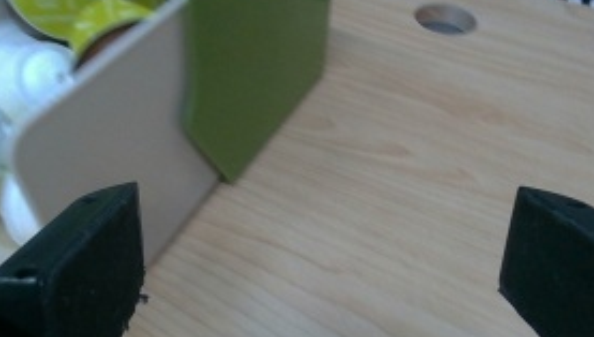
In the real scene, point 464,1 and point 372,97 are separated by 165mm, point to point.
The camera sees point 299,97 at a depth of 303mm.
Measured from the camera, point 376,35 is 371mm away.
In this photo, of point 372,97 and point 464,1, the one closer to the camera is point 372,97.
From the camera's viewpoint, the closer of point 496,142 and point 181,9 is point 181,9.
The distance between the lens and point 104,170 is 158mm.
